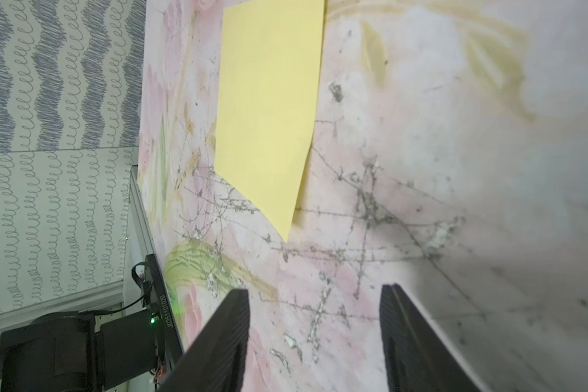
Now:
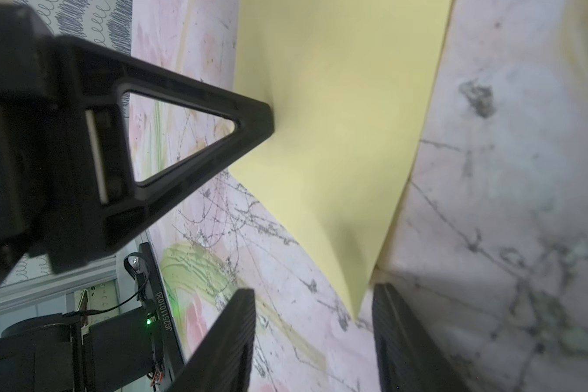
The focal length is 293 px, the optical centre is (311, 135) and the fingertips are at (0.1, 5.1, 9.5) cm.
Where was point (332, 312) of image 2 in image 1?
[279, 252]
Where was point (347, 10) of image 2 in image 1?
[278, 48]
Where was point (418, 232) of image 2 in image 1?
[317, 177]
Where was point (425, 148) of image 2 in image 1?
[317, 124]
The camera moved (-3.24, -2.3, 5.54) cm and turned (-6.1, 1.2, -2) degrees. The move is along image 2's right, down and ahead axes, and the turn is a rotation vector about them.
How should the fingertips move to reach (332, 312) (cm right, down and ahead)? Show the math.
Match in image 1: (279, 252)
Lens distortion: small
Corrected for the turn = (279, 252) rotated by (6.1, -1.2, 2) degrees = (271, 216)
Disparity in y = 216 - 312 = -96 px
Pixels from centre = 216 - 135 = 81 px
Depth = (focal length × move down - pixels from centre × move ahead) / disparity = (293 × (-2.3) - 81 × 5.54) / (-96) = (-673.9 - 448.74) / (-96) = -1122.64 / (-96) = 11.7 cm
Right of the camera ≈ 0.8 cm
Down from the camera ≈ 6.6 cm
Offset = (right, down, depth) - fingertips = (0.8, 6.6, 11.7) - (0.1, 5.1, 9.5) = (0.7, 1.5, 2.2) cm
Is that point where the fingertips would close? no
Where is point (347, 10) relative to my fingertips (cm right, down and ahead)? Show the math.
Match in image 1: (278, 48)
Lens distortion: small
Corrected for the turn = (278, 48) rotated by (6.1, -1.2, 2) degrees = (274, 11)
Disparity in x = 274 - 347 = -73 px
Pixels from centre = 274 - 311 = -37 px
Depth = (focal length × move right - pixels from centre × move ahead) / disparity = (293 × (-3.24) - (-37) × 5.54) / (-73) = (-949.32 - (-204.98)) / (-73) = -744.34 / (-73) = 10.2 cm
Right of the camera ≈ 1.3 cm
Down from the camera ≈ -4.0 cm
Offset = (right, down, depth) - fingertips = (1.3, -4.0, 10.2) - (0.1, 5.1, 9.5) = (1.2, -9.1, 0.7) cm
Is that point where the fingertips would close? no
